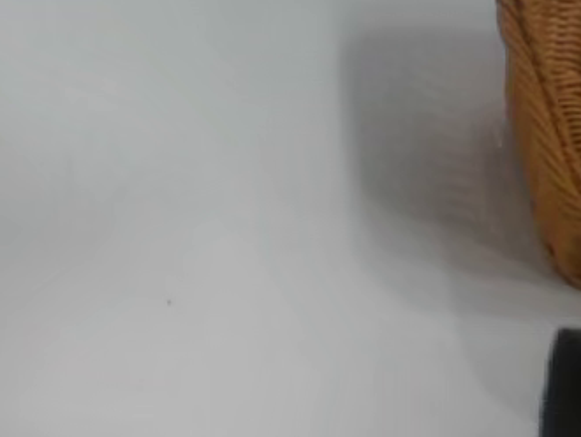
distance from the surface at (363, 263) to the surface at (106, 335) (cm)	12.9
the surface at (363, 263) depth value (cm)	44.8
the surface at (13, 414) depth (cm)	38.0
